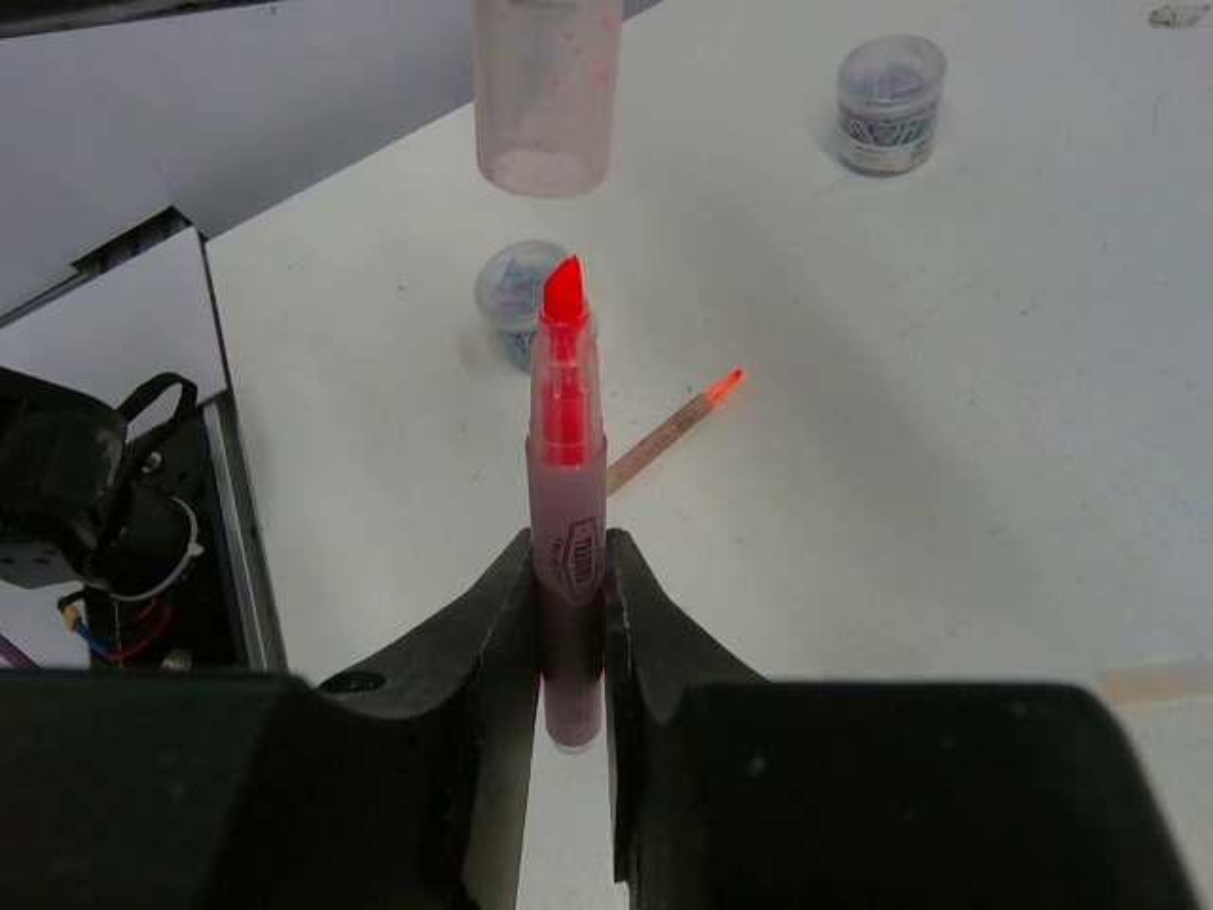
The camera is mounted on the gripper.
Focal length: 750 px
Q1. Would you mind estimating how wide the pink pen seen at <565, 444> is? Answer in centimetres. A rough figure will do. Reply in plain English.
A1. The pink pen seen at <565, 444> measures 1 cm across.

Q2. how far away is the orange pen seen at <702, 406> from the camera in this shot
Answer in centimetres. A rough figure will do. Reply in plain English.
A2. The orange pen seen at <702, 406> lies at roughly 40 cm from the camera.

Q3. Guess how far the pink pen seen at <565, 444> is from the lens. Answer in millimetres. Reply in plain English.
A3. Looking through the camera, the pink pen seen at <565, 444> is about 96 mm away.

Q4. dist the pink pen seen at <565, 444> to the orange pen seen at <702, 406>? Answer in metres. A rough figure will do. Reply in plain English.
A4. The estimated distance from the orange pen seen at <702, 406> to the pink pen seen at <565, 444> is 0.32 m.

